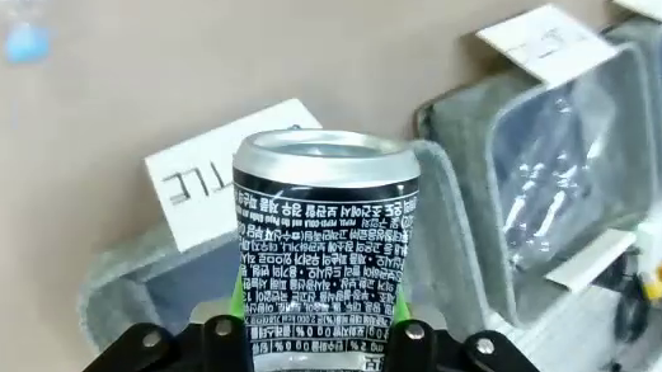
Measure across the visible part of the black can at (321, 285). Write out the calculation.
True size ≈ 4.0 cm
Edge pixels: (239, 279), (400, 291)
Size in pixels = √((400 - 239)² + (291 - 279)²) = 161 px
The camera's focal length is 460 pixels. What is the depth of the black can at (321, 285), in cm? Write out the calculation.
Distance from the camera = focal length · true size / size in pixels = 460 · 4.0 / 161 = 11.4 cm
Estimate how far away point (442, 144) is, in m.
0.391
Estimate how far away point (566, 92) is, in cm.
47.9
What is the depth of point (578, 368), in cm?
75.1
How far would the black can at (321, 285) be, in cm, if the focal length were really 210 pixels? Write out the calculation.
Distance from the camera = focal length · true size / size in pixels = 210 · 4.0 / 161 = 5.2 cm
